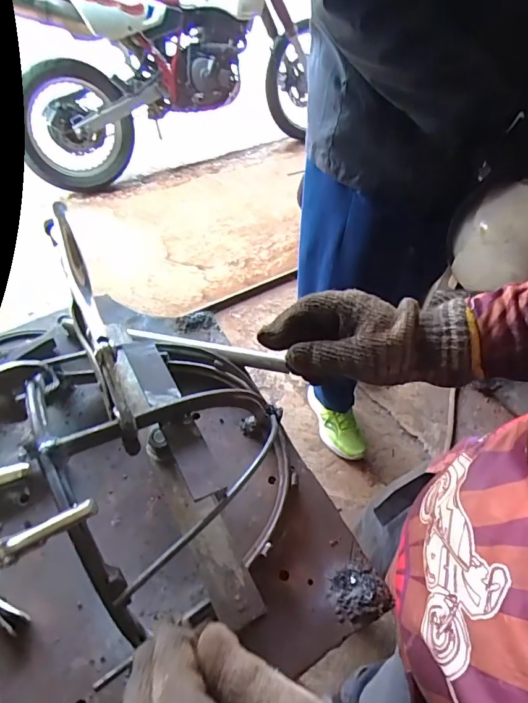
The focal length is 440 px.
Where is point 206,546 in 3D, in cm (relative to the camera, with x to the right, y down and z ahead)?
(-4.1, 14.1, 32.0)

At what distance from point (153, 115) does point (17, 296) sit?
1.203 m

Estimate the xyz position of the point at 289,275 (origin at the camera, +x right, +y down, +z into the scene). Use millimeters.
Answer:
(97, -295, 1716)

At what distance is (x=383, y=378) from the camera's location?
14.65 inches

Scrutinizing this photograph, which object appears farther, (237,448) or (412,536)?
(237,448)

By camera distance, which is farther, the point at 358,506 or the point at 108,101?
the point at 108,101

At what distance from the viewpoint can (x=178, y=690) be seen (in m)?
0.200

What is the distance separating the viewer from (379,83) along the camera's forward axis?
0.582 m

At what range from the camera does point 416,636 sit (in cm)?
27.5

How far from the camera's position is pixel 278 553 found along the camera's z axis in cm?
36.6

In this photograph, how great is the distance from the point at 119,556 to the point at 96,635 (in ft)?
0.178

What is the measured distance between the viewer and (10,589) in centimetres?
33.8

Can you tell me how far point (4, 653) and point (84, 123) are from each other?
229.9cm

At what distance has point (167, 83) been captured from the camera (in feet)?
7.501

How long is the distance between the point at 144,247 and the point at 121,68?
93.6 centimetres

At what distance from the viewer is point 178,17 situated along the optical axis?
2.090 m

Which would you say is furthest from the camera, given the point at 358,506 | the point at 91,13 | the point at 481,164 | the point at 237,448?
the point at 91,13

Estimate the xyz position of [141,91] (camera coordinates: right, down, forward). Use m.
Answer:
(-0.625, -1.324, 2.258)

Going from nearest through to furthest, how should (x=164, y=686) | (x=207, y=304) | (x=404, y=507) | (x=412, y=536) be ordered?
(x=164, y=686), (x=412, y=536), (x=404, y=507), (x=207, y=304)

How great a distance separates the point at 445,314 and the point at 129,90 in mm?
2396

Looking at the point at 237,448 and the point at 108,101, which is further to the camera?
the point at 108,101

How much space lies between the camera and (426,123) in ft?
1.997

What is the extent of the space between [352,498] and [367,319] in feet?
3.250
